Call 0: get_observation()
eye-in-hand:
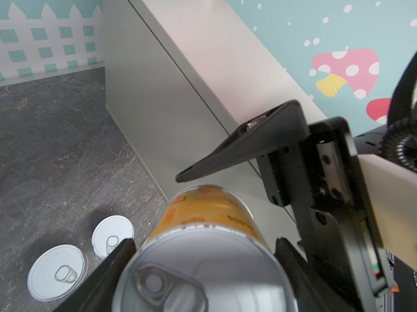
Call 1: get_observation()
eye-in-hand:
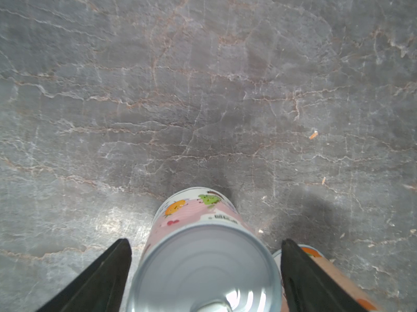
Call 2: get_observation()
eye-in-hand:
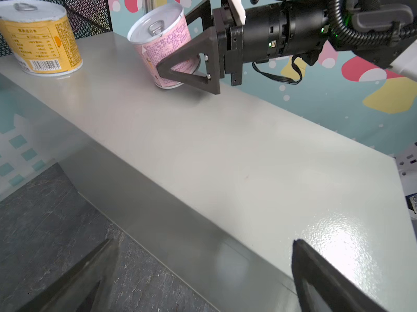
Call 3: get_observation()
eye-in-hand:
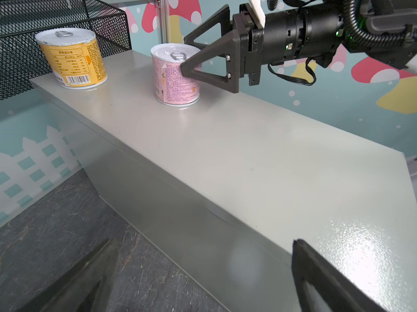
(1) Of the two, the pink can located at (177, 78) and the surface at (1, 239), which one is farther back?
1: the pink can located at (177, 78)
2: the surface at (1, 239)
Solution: 2
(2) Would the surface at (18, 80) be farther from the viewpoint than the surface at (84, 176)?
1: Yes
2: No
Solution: 2
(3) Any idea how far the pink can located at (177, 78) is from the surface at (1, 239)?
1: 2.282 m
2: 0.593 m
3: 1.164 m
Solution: 2
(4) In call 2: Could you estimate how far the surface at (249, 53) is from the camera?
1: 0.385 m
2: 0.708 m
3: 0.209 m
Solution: 3
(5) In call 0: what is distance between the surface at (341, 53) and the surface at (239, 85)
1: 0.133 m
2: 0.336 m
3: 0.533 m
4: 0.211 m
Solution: 3
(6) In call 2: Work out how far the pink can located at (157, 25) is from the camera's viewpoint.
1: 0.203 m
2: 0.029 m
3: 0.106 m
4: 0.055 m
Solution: 1
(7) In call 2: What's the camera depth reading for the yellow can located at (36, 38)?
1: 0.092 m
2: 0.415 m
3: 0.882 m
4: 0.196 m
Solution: 4
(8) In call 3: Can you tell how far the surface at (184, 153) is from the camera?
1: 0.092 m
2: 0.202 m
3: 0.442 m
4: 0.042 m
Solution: 2
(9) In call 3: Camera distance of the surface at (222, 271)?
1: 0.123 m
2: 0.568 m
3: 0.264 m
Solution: 3
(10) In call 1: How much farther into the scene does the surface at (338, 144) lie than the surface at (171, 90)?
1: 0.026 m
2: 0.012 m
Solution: 1
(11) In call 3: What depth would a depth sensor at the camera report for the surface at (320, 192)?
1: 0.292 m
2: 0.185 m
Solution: 2
